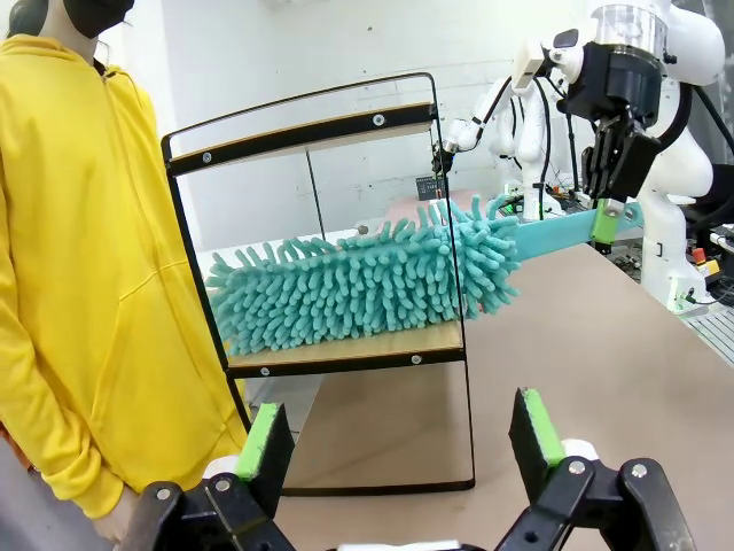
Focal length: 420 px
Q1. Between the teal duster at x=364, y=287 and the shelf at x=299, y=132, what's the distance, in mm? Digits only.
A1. 139

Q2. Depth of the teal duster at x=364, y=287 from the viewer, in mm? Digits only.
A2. 347

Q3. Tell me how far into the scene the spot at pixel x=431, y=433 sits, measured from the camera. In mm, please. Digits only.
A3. 454

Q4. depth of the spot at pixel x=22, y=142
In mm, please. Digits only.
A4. 319

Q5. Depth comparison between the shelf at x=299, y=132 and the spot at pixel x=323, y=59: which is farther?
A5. spot at pixel x=323, y=59

